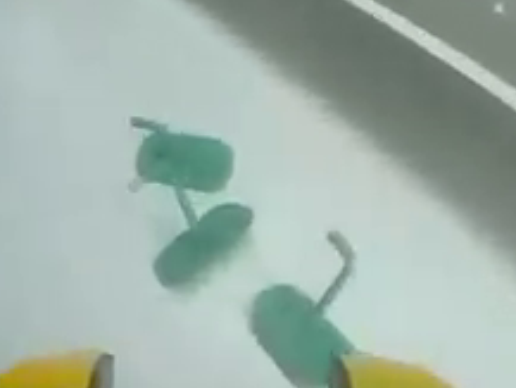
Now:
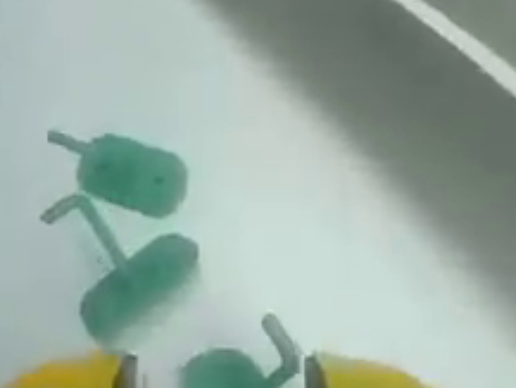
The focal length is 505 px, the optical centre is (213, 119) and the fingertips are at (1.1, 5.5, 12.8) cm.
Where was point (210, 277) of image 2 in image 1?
[263, 236]
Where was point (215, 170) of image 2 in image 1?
[256, 156]
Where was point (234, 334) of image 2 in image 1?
[289, 274]
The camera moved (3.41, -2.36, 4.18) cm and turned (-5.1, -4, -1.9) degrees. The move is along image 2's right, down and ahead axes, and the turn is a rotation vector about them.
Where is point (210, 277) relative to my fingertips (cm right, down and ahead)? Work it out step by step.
Match in image 1: (263, 236)
Lens distortion: small
Without the rotation = (263, 236) rotated by (5.1, 4, 1.9) degrees = (295, 192)
Shift in x = 295 - 210 = 85 px
Pixels from centre = 295 - 213 = 82 px
Depth = (focal length × move right - pixels from centre × move ahead) / shift = (505 × 3.41 - 82 × 4.18) / 85 = (1722.05 - 342.76) / 85 = 1379.29 / 85 = 16.2 cm
Right of the camera = (x - centre x) × depth / focal length = (210 - 213) × 16.2 / 505 = -0.1 cm
Down from the camera = (y - centre y) × depth / focal length = (277 - 119) × 16.2 / 505 = 5.1 cm
Offset = (right, down, depth) - fingertips = (-0.1, 5.1, 16.2) - (1.1, 5.5, 12.8) = (-1.2, -0.4, 3.4) cm
Between the fingers? no
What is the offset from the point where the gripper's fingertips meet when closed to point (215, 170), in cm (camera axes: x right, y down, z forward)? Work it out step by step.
Match in image 1: (256, 156)
Lens distortion: small
Without the rotation = (256, 156) rotated by (5.1, 4, 1.9) degrees = (291, 113)
Shift in x = 291 - 215 = 76 px
Pixels from centre = 291 - 213 = 78 px
Depth = (focal length × move right - pixels from centre × move ahead) / shift = (505 × 3.41 - 78 × 4.18) / 76 = (1722.05 - 326.04) / 76 = 1396.01 / 76 = 18.4 cm
Right of the camera = (x - centre x) × depth / focal length = (215 - 213) × 18.4 / 505 = 0.1 cm
Down from the camera = (y - centre y) × depth / focal length = (170 - 119) × 18.4 / 505 = 1.9 cm
Offset = (right, down, depth) - fingertips = (0.1, 1.9, 18.4) - (1.1, 5.5, 12.8) = (-1.0, -3.6, 5.6) cm
Between the fingers? no
